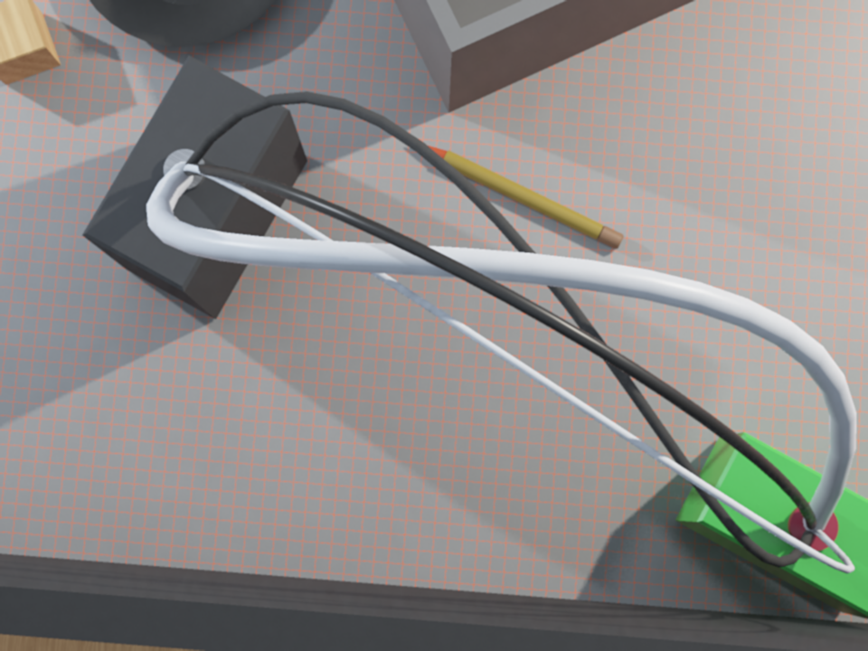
I'd like to know the distance between the pen seen at (532, 199) and the point at (489, 68). (Unit: meters)
~0.087 m.
which one closer to camera, the point at (489, 68) or the point at (20, 604)?
The point at (20, 604).
I'd like the distance from the camera to the pen seen at (532, 199). (Unit: meters)
~0.868 m.
I'd like to know the distance between the point at (598, 344) and the point at (302, 322). (Unit: meters)
~0.330 m.
Depth check: which is nearer the camera, the point at (399, 10) or the point at (446, 21)?
The point at (446, 21).
